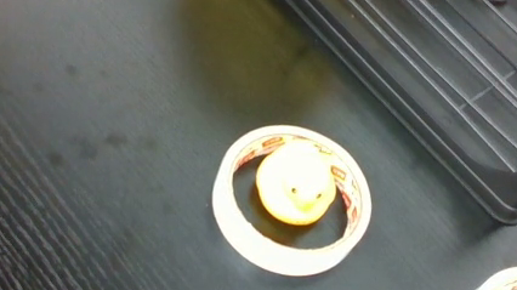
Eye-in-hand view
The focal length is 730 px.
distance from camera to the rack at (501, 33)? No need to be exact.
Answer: about 58 centimetres
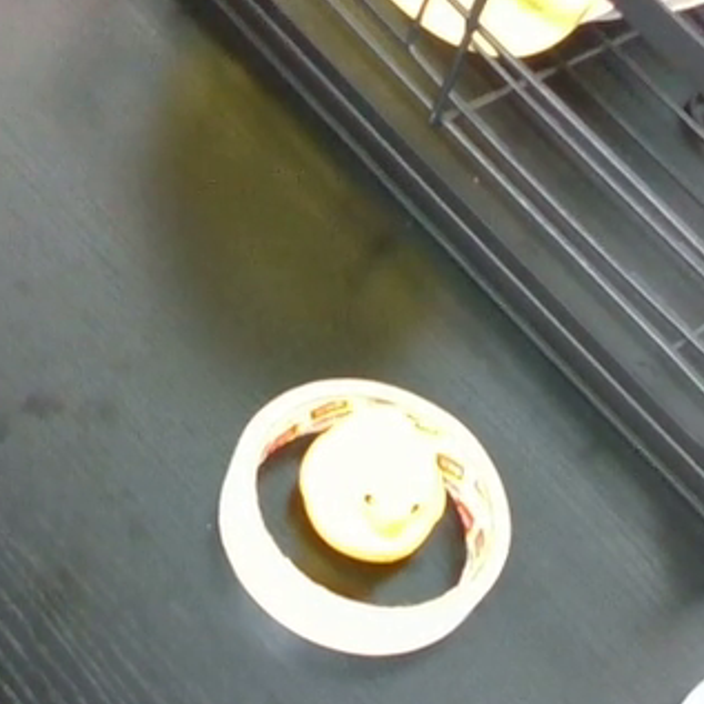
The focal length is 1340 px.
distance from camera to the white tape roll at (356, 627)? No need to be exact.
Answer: about 42 centimetres
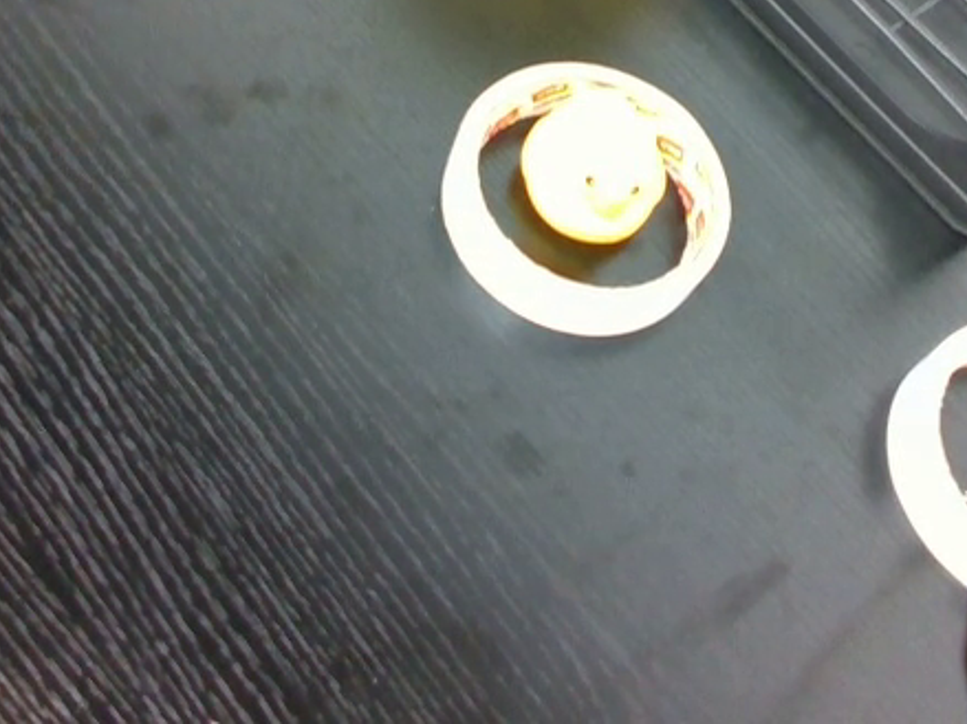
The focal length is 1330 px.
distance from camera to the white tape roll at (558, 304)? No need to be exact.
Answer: about 42 centimetres
